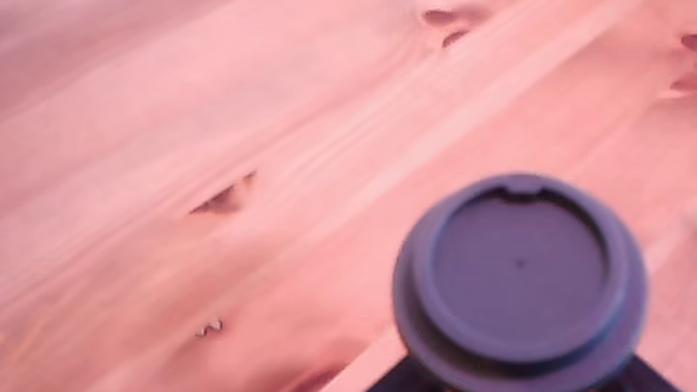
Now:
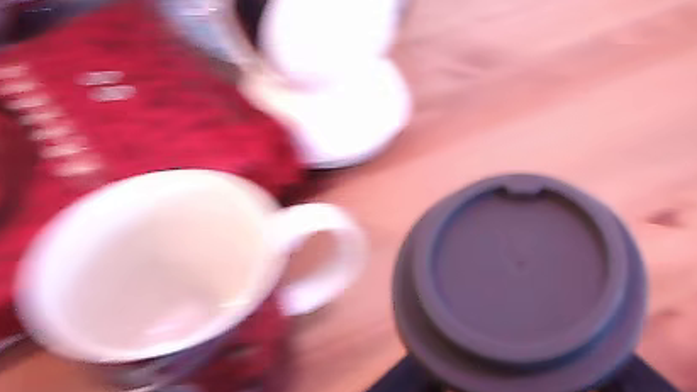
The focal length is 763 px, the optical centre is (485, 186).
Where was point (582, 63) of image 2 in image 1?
[123, 15]
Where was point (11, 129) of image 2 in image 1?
out of view
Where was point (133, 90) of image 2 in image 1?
out of view
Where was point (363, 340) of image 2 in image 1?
out of view
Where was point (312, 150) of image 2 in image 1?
out of view
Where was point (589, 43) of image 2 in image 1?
out of view
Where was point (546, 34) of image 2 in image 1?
out of view
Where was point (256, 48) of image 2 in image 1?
out of view
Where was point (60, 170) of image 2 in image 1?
out of view
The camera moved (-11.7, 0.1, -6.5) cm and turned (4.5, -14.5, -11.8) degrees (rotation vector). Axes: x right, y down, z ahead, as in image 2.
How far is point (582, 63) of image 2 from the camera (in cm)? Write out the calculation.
Match in image 1: (123, 15)
Lens distortion: small
Corrected for the turn = (123, 15) rotated by (-4.5, 14.5, 11.8) degrees = (373, 42)
Disparity in x = 373 - 582 = -209 px
Pixels from centre = 373 - 485 = -112 px
Depth = (focal length * move right - pixels from centre * move ahead) / disparity = (763 * (-11.7) - (-112) * (-6.5)) / (-209) = (-8927.1 - 728) / (-209) = -9655.1 / (-209) = 46.2 cm
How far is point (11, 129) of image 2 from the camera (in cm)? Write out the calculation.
Match in image 1: out of view, so can't triangulate
Depth ~ 34.6 cm
